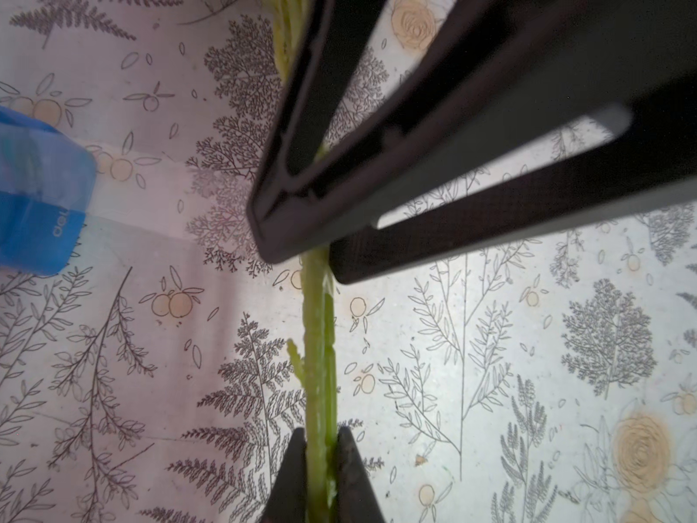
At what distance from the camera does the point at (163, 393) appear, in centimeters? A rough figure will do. 11
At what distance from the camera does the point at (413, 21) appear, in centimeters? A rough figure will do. 16
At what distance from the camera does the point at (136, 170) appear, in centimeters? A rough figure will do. 12
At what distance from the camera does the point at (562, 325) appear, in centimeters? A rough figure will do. 16
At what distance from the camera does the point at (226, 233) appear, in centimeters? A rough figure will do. 12
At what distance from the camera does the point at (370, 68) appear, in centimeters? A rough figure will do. 15
